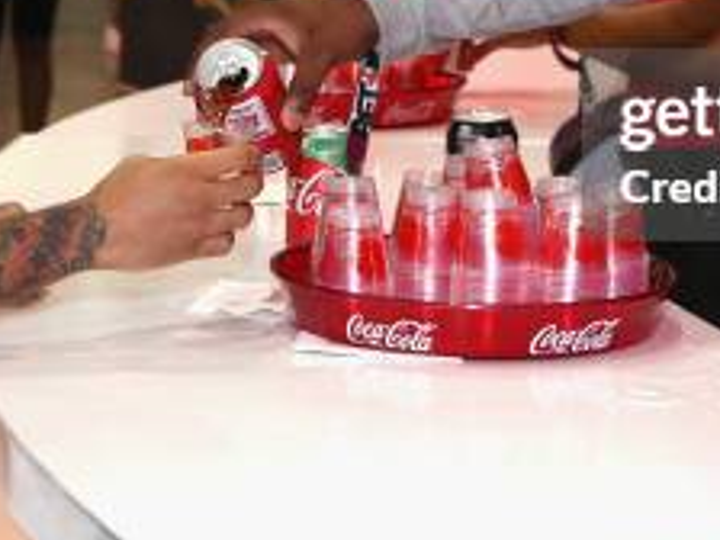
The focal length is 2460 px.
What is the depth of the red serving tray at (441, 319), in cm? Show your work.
Endpoints: (284, 294), (652, 335)
Real size ≈ 31.8 cm
Size in the image = √((652 − 284)² + (335 − 294)²) = 370 px
Depth = focal length × real size / size in the image = 2460 × 31.8 / 370 = 211.4 cm
